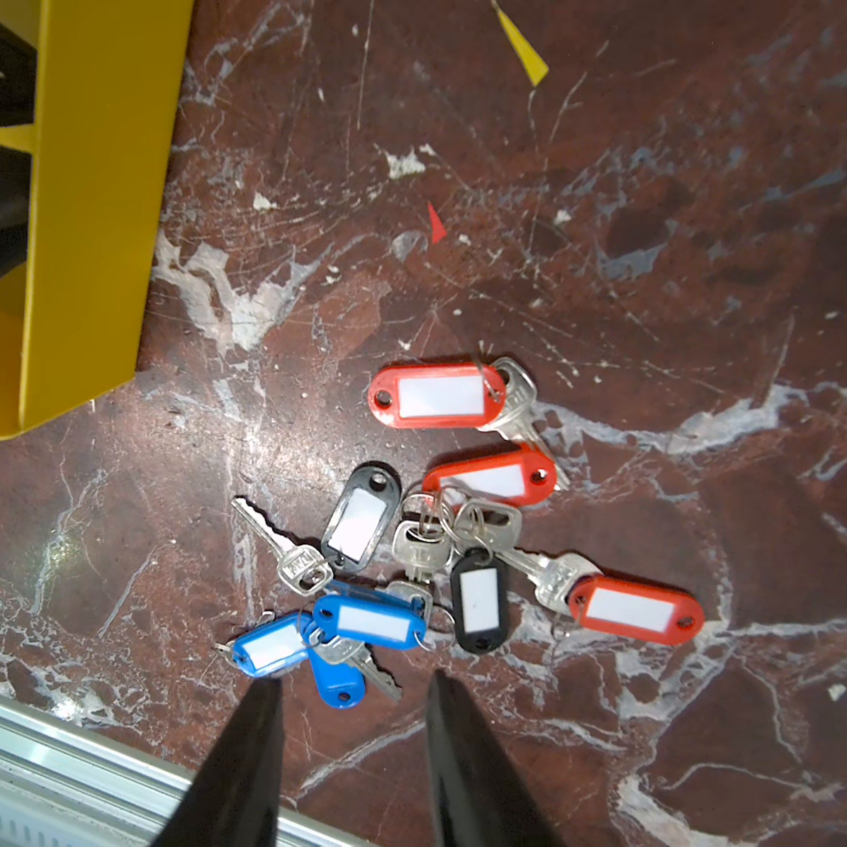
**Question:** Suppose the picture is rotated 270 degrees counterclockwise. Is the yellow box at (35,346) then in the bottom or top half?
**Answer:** top

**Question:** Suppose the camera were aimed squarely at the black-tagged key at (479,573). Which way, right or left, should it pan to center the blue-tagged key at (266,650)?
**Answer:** left

